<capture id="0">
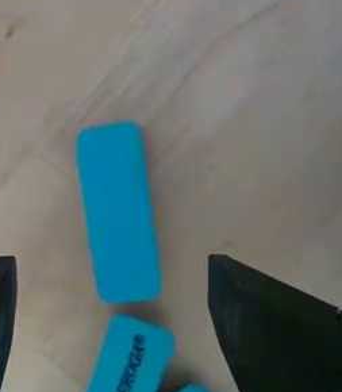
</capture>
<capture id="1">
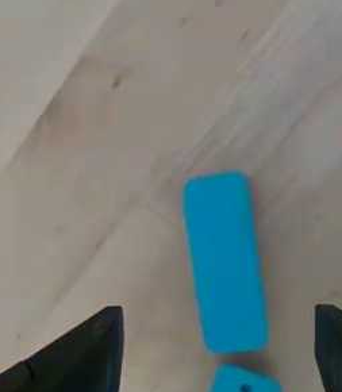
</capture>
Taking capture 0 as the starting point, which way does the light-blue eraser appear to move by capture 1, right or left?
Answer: right
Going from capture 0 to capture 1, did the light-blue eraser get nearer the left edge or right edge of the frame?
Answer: right edge
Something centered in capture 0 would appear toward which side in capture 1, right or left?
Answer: right
